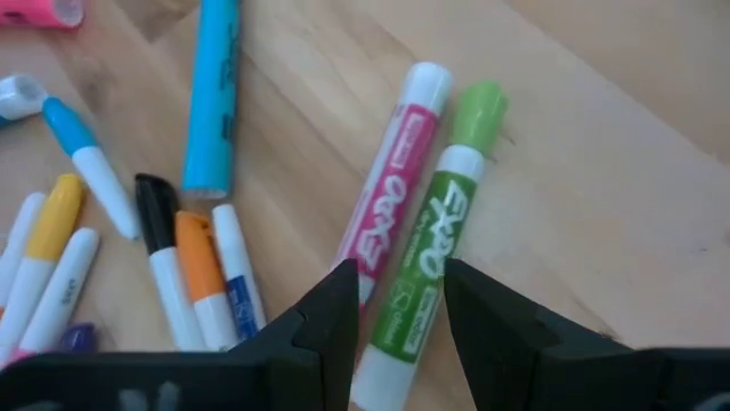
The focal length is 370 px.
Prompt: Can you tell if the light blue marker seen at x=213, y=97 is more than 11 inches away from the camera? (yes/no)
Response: No.

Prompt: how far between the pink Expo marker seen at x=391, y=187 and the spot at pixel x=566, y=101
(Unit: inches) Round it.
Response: 3 inches.

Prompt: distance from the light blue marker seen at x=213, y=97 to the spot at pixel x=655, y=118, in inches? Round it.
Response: 7 inches.

